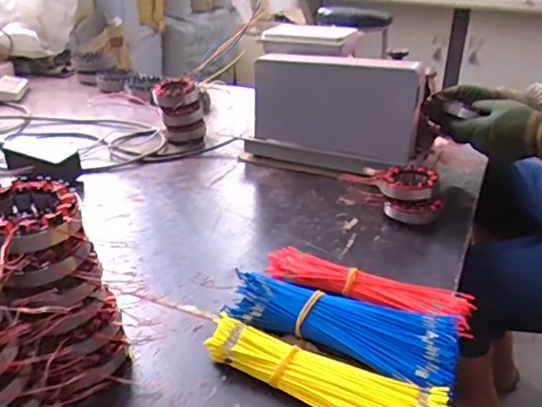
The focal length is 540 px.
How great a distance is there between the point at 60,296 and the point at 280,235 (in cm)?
37.5

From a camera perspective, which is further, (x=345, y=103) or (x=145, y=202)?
(x=345, y=103)

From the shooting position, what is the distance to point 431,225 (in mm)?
777

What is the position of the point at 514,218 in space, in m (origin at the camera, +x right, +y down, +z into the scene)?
(0.489, 0.030, 1.080)

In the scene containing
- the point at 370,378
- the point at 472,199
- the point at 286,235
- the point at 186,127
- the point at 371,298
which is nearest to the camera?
the point at 370,378

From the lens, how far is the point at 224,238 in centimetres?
77.9

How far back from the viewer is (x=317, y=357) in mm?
521

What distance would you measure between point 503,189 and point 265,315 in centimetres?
64.8

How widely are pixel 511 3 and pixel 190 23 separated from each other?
132.7cm

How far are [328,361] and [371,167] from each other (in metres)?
0.433

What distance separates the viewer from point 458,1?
2208mm

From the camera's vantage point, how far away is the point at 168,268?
69.9cm

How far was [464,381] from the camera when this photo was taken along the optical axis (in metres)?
1.062

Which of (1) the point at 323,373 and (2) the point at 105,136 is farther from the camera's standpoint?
(2) the point at 105,136

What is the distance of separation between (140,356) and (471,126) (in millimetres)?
636

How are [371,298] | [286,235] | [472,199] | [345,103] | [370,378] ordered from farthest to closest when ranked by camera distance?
[345,103], [472,199], [286,235], [371,298], [370,378]

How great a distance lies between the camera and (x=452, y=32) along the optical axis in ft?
8.104

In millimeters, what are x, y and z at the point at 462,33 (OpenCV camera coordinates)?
(872, -774, 2450)

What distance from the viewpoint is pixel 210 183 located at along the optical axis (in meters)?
0.953

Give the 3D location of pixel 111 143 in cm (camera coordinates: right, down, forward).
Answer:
(-31.3, -11.9, 106.4)

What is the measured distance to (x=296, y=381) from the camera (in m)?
0.500

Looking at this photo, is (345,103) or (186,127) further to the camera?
(186,127)

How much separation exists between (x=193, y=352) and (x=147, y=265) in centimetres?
17.2
